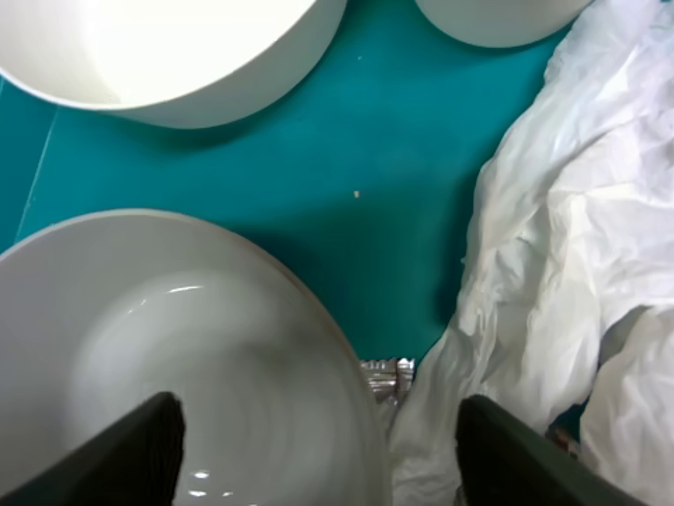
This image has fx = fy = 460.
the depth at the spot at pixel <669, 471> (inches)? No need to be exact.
Depth: 3 inches.
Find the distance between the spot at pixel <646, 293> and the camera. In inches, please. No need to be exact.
4 inches or so.
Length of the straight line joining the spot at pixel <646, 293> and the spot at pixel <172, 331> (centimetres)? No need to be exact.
About 13 centimetres apart.
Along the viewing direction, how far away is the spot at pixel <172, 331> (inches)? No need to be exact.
Roughly 6 inches.
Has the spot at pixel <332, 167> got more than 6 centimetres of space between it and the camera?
yes
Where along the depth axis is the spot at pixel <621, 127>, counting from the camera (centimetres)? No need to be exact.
It's roughly 11 centimetres from the lens.
